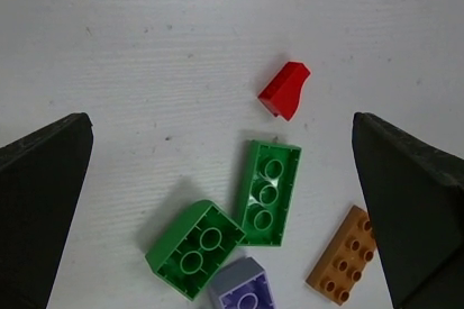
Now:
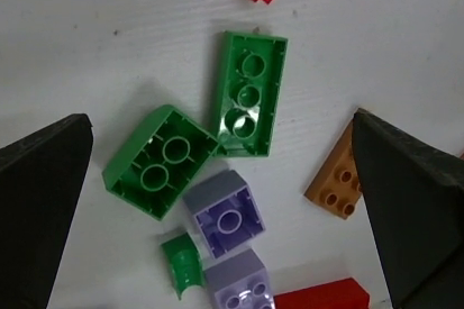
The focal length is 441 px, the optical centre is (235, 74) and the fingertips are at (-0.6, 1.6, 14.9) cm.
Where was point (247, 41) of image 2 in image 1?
[270, 149]
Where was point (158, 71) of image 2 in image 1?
[197, 170]
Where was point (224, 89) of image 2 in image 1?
[249, 187]
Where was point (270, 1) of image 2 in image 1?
[290, 118]
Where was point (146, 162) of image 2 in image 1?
[185, 249]
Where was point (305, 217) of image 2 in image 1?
[306, 302]
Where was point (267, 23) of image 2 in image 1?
[284, 133]
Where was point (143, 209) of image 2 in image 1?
[179, 290]
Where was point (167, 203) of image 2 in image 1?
[199, 285]
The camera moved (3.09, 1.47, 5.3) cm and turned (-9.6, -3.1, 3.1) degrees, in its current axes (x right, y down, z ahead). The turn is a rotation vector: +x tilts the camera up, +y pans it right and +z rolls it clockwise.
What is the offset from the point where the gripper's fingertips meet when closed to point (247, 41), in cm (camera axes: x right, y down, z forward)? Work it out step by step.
In image 1: (270, 149)
Lens distortion: small
Corrected for the turn = (270, 149) rotated by (9.6, 3.1, -3.1) degrees = (296, 72)
Shift in x = 296 − 247 = 49 px
Pixels from centre = 296 − 235 = 61 px
Depth = (focal length × move right − pixels from centre × move ahead) / shift = (441 × 3.09 − 61 × 5.3) / 49 = (1362.69 − 323.3) / 49 = 1039.39 / 49 = 21.2 cm
Right of the camera = (x − centre x) × depth / focal length = (247 − 235) × 21.2 / 441 = 0.6 cm
Down from the camera = (y − centre y) × depth / focal length = (41 − 74) × 21.2 / 441 = -1.6 cm
Offset = (right, down, depth) − fingertips = (0.6, -1.6, 21.2) − (-0.6, 1.6, 14.9) = (1.2, -3.2, 6.3) cm
Would the fingertips close on that exact spot? no
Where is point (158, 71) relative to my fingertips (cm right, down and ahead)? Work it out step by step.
In image 1: (197, 170)
Lens distortion: small
Corrected for the turn = (197, 170) rotated by (9.6, 3.1, -3.1) degrees = (225, 96)
Shift in x = 225 − 158 = 67 px
Pixels from centre = 225 − 235 = -10 px
Depth = (focal length × move right − pixels from centre × move ahead) / shift = (441 × 3.09 − (-10) × 5.3) / 67 = (1362.69 − (-53)) / 67 = 1415.69 / 67 = 21.1 cm
Right of the camera = (x − centre x) × depth / focal length = (158 − 235) × 21.1 / 441 = -3.7 cm
Down from the camera = (y − centre y) × depth / focal length = (71 − 74) × 21.1 / 441 = -0.1 cm
Offset = (right, down, depth) − fingertips = (-3.7, -0.1, 21.1) − (-0.6, 1.6, 14.9) = (-3.1, -1.7, 6.2) cm
Would the fingertips close on that exact spot? no
